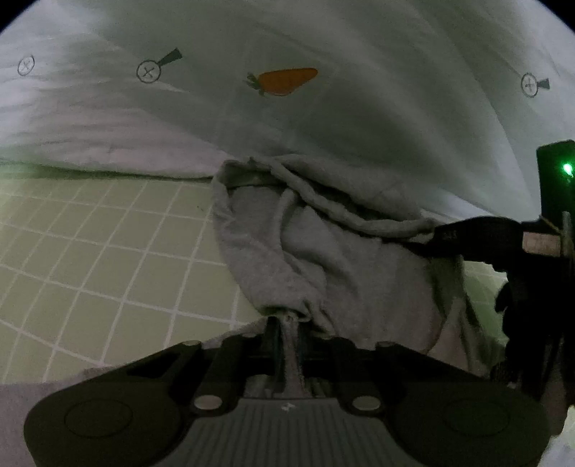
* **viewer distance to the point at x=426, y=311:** 17.8 centimeters
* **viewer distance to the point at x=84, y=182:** 19.6 centimeters
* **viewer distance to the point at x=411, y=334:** 16.1 centimeters
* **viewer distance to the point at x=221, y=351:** 8.7 centimeters
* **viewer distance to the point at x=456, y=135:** 20.9 centimeters
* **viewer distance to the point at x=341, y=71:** 17.7 centimeters
